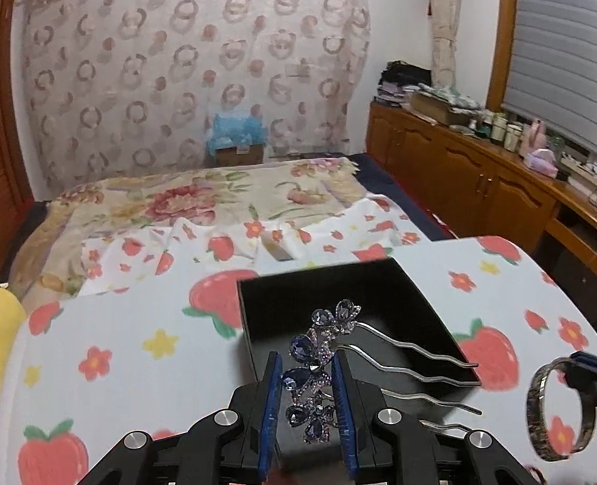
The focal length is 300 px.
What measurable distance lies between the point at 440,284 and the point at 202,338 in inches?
9.75

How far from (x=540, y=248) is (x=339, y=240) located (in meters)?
0.996

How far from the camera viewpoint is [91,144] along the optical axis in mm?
1543

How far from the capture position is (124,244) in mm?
744

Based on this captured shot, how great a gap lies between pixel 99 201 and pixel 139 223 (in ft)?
0.890

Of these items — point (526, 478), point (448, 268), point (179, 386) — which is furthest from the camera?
point (448, 268)

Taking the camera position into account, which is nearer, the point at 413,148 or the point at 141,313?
the point at 141,313

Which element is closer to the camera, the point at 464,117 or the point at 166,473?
the point at 166,473

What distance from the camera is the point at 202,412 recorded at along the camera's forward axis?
0.582 ft

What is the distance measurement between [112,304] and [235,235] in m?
0.553

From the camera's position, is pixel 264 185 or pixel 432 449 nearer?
pixel 432 449

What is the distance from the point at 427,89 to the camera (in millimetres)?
1472

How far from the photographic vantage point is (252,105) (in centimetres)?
184.5

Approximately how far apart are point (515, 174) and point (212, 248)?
4.209ft

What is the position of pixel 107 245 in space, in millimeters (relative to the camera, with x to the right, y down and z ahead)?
(-546, -10, 738)

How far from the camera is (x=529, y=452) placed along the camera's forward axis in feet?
0.456

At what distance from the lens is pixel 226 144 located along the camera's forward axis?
1.787m

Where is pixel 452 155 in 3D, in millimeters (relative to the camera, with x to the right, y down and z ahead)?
(822, -499, 1427)

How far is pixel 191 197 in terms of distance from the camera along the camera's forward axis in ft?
3.501

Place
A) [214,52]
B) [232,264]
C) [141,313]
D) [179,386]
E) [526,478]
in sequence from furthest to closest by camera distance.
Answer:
1. [214,52]
2. [232,264]
3. [141,313]
4. [179,386]
5. [526,478]

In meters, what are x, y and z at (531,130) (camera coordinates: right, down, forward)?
(1.155, -0.621, 1.099)

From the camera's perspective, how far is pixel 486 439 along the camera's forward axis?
0.176ft

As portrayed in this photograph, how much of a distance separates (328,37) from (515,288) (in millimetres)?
1987
